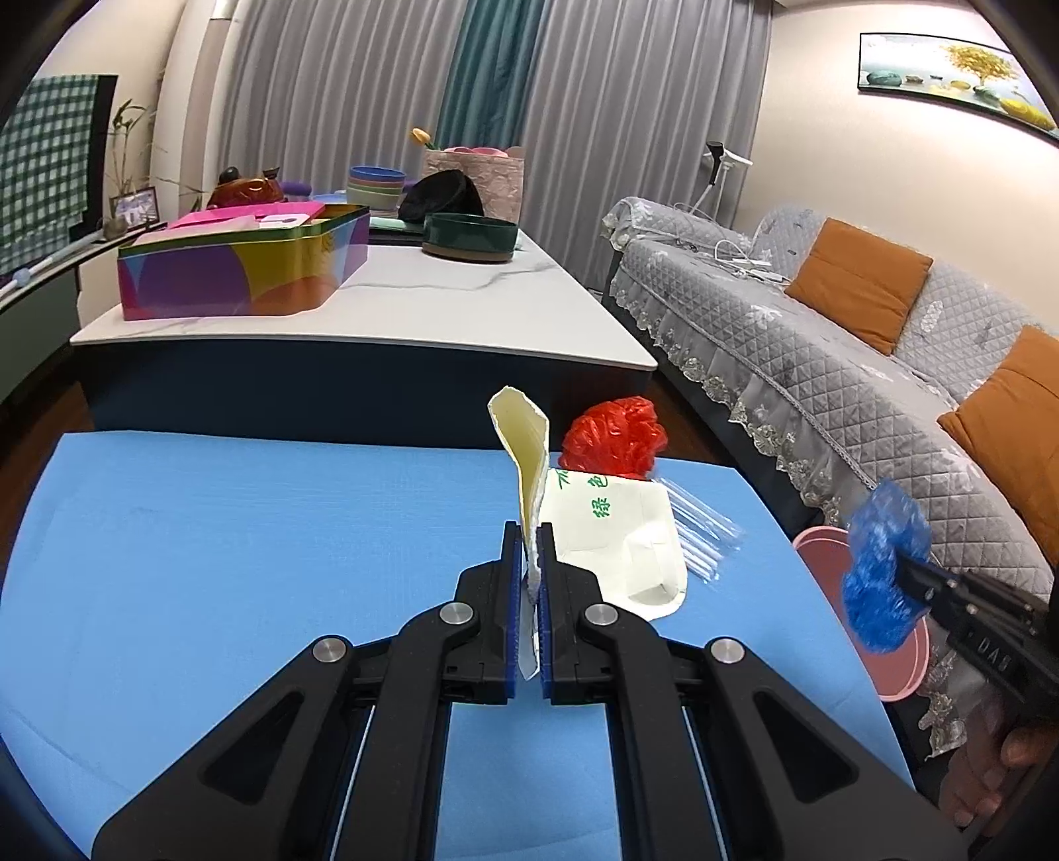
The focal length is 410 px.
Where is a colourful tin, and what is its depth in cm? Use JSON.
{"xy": [244, 264], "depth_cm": 25.0}
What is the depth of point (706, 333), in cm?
101.7
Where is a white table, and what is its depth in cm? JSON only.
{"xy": [396, 305], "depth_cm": 33.9}
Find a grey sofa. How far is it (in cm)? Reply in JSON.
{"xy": [827, 345], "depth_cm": 66.7}
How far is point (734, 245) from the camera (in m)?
1.46
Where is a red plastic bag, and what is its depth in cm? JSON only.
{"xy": [615, 436], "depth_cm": 29.6}
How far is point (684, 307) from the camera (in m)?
1.12
